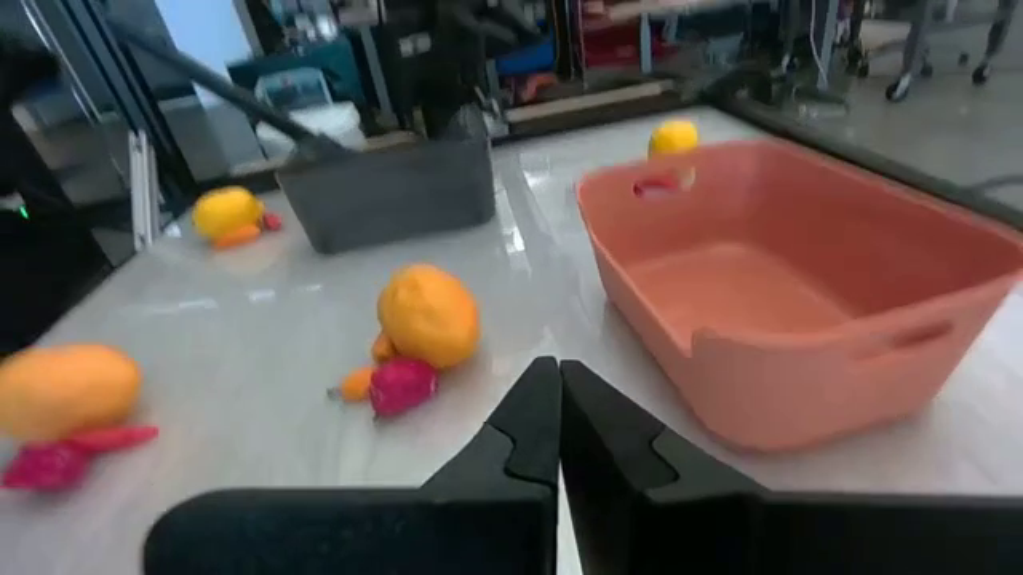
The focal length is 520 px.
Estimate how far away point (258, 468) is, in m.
0.279
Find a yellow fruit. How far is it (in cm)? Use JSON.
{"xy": [427, 313], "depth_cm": 30.5}
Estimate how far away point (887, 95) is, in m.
2.731
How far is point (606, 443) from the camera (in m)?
0.070
